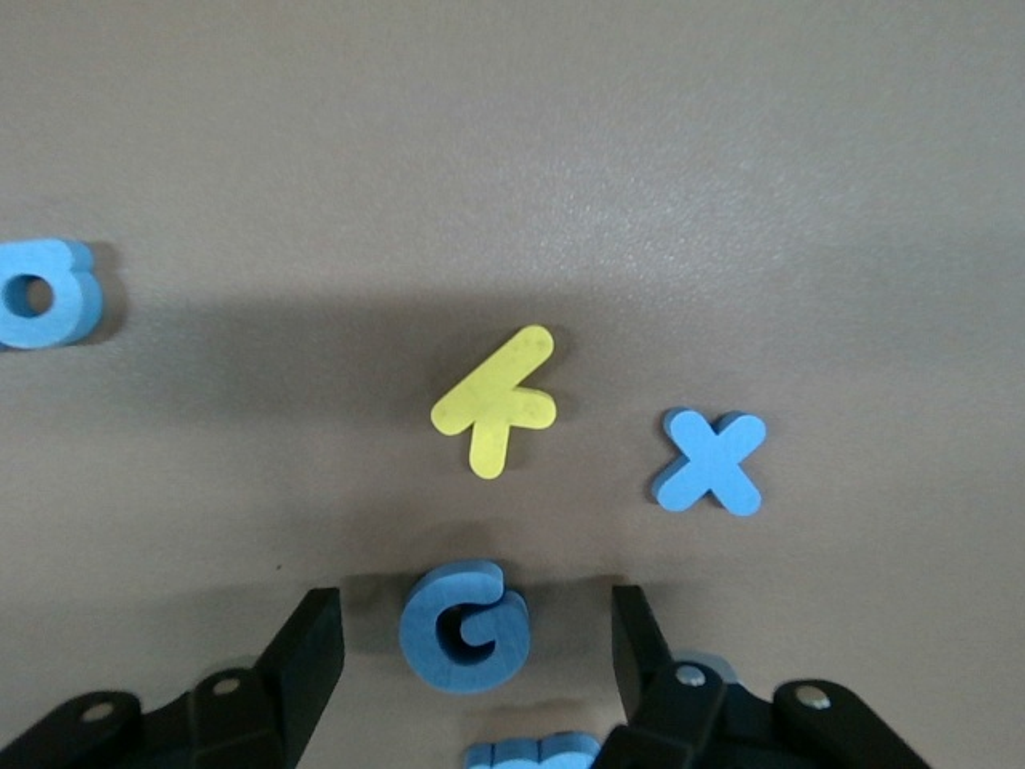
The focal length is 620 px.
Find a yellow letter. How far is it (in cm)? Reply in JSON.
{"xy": [498, 402], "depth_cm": 14.0}
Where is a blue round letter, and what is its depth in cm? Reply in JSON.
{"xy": [40, 292], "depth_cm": 14.3}
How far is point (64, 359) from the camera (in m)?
0.145
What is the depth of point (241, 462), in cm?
14.9
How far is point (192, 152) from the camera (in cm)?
13.9
